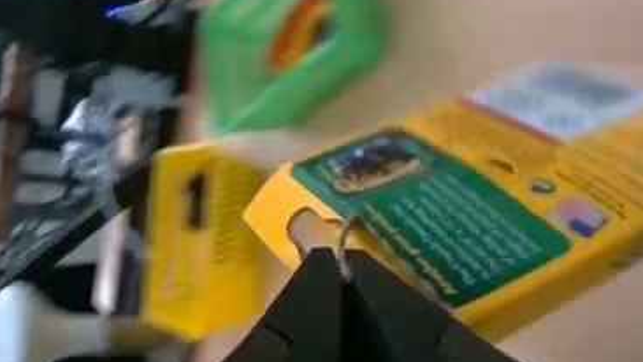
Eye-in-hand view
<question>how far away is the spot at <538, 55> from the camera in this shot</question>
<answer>29.3 centimeters</answer>
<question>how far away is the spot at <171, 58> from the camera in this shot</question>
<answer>61.1 centimeters</answer>
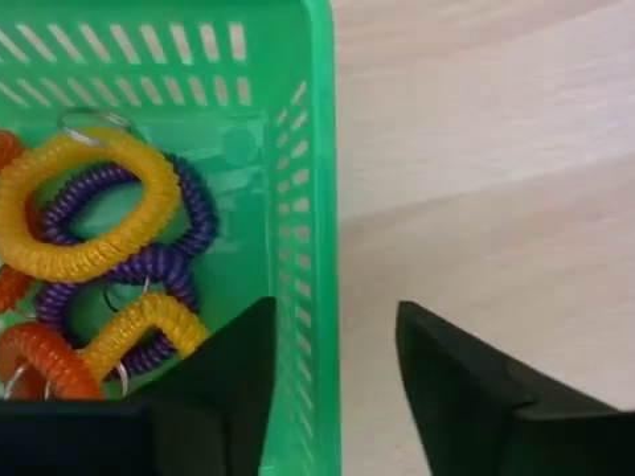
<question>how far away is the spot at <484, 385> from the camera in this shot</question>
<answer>6.6 centimeters</answer>
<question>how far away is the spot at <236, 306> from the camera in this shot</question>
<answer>15.1 centimeters</answer>
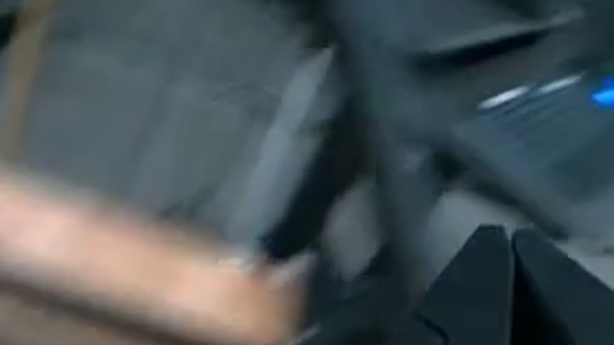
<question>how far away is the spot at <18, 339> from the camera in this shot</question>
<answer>55.5 centimeters</answer>
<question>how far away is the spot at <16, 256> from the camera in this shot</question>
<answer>61.2 centimeters</answer>
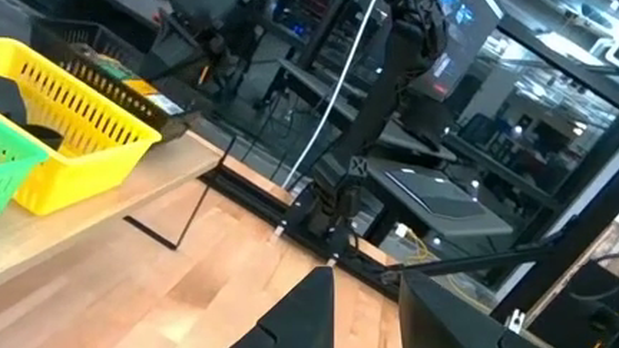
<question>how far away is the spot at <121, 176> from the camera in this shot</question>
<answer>38.9 centimeters</answer>
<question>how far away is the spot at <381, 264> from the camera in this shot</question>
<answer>88.9 centimeters</answer>
